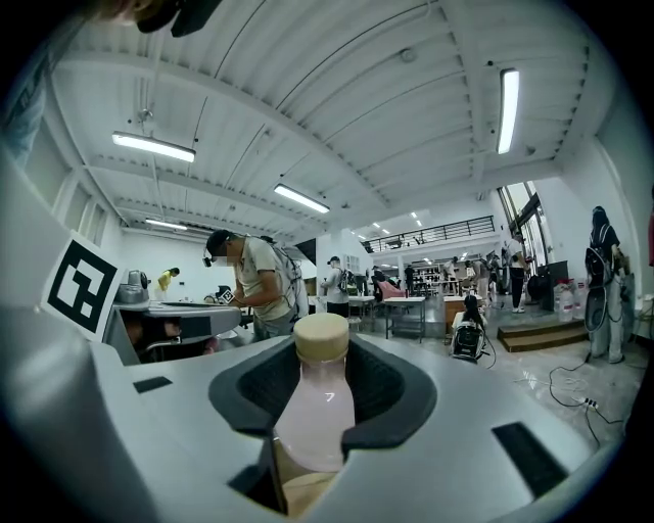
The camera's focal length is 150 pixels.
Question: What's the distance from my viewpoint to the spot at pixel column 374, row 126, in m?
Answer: about 1.4 metres

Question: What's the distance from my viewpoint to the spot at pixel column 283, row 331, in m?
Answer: about 1.1 metres

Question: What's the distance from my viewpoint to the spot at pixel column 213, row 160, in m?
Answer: about 1.8 metres

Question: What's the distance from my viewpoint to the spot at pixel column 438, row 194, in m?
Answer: about 2.5 metres

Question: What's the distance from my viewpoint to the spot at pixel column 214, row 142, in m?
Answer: about 1.5 metres

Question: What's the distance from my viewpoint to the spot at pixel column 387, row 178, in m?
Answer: about 2.4 metres

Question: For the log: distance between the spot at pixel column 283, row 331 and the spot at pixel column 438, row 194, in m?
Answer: about 3.5 metres

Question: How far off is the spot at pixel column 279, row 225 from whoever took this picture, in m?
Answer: about 4.3 metres

